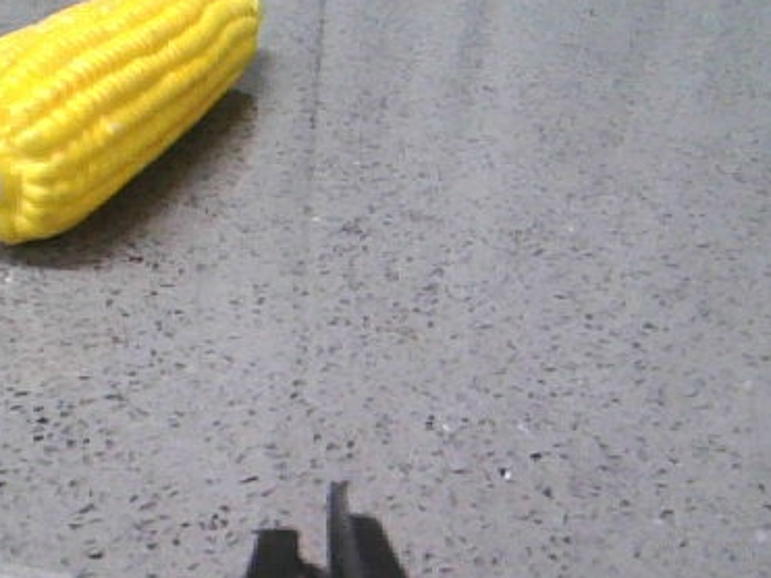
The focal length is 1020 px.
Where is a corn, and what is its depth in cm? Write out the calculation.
Location: (30, 129)
Endpoints: (39, 23), (149, 161)
Size in the image = √((149 − 39)² + (161 − 23)²) = 176 px
Physical size ≈ 4.7 cm
Depth = focal length × physical size ÷ size in the image = 1020 × 4.7 ÷ 176 = 27.2 cm
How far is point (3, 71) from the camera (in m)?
0.257
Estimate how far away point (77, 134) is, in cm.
25.9
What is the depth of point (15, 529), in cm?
19.3
